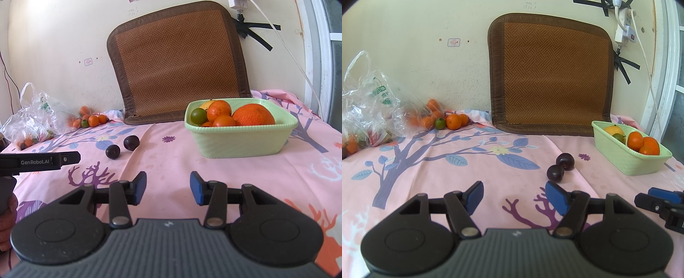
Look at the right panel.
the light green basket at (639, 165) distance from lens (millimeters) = 214
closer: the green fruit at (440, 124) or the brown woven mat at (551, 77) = green fruit
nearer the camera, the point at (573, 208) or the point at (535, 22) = point at (573, 208)
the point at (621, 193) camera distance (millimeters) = 197
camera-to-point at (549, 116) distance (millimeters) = 440
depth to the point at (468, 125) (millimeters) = 388
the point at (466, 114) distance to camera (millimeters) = 392
